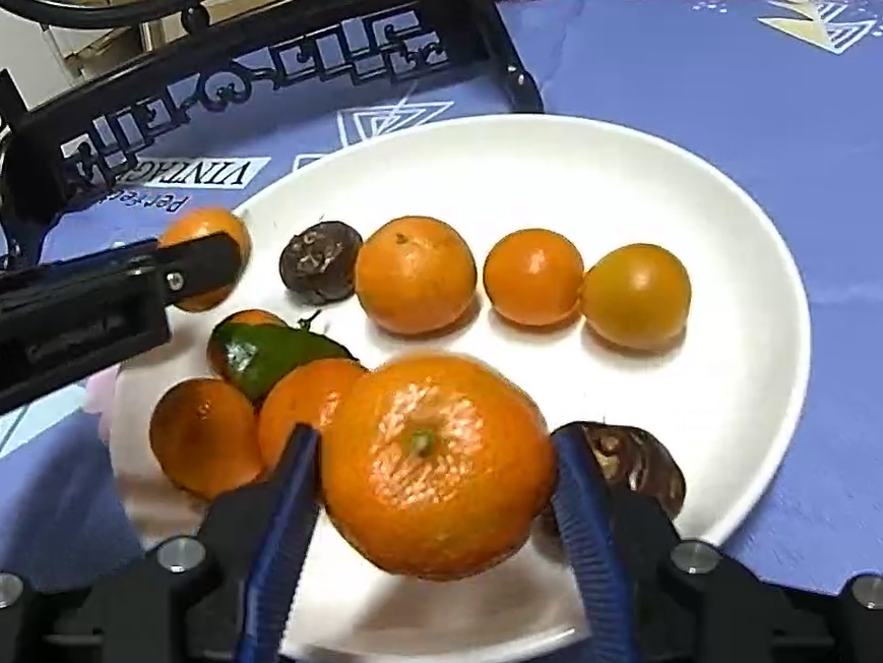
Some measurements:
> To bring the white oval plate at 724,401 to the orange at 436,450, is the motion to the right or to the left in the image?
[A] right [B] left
[B] left
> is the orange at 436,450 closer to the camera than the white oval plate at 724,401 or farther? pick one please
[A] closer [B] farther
[A] closer
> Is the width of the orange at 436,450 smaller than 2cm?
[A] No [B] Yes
[A] No
